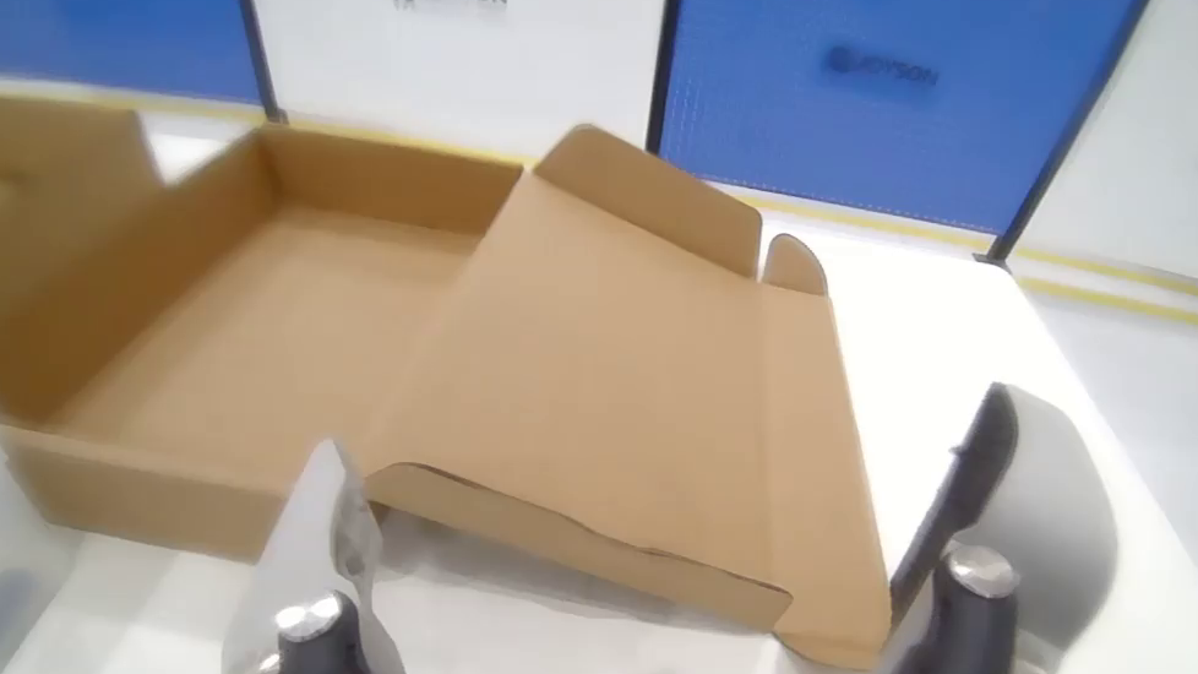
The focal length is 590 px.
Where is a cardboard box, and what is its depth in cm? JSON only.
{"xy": [592, 385], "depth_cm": 33.4}
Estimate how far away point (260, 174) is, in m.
0.45
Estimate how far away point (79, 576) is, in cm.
25.8
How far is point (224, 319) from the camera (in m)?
0.38
